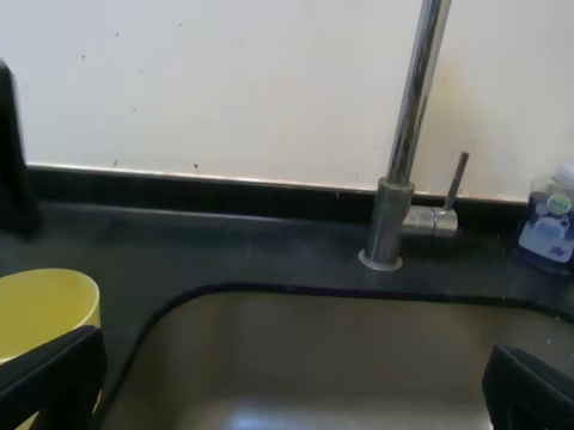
| farther from lens, the yellow cup at (16, 321) or the spot at (274, 275) | The spot at (274, 275). |
| distant one of the spot at (359, 112), the spot at (25, 207) | The spot at (359, 112). |
| the faucet at (404, 157) observed depth | 374 mm. |
| sensor-to-soap bottle at (560, 221) distance | 423 mm. |
| the spot at (392, 66) distance to camera | 445 mm. |
